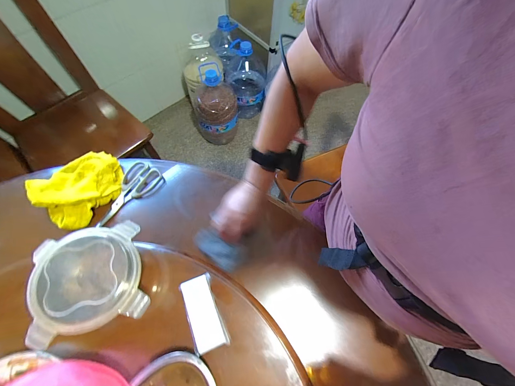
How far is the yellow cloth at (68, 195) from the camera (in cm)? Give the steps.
Endpoints: (31, 203), (120, 164)
Actual span: about 21.5 cm
Span in pixels = sqrt((120 - 31)^2 + (203 - 164)^2) = 97 px
Focal length: about 220 px
Distance from the camera = focal length * actual span / span in pixels = 220 * 21.5 / 97 = 48.8 cm
